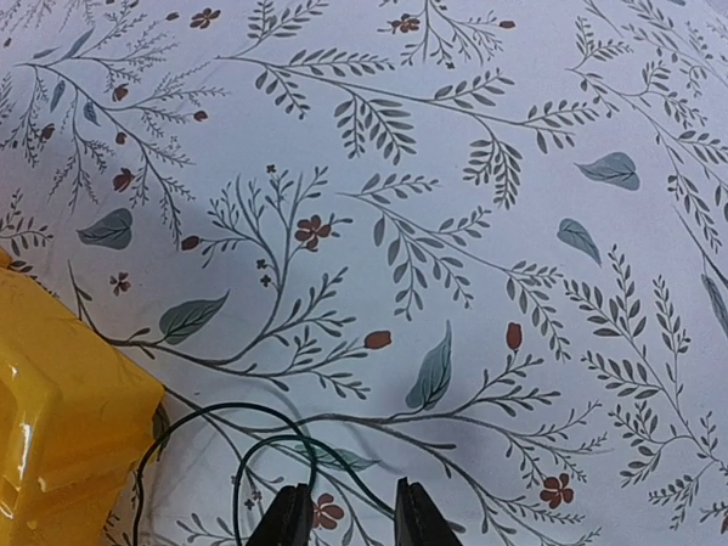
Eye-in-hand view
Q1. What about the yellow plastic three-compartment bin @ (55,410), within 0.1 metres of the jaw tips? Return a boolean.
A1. true

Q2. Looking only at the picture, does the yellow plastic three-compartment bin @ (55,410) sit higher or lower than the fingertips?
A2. higher

